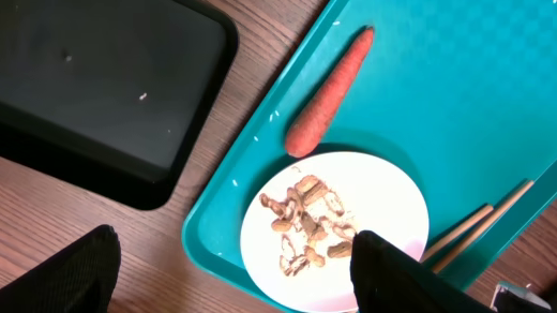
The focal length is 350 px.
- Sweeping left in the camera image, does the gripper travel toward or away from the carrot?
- Away from.
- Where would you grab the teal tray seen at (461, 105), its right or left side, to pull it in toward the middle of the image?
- Left.
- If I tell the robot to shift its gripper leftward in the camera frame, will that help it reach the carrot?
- No.
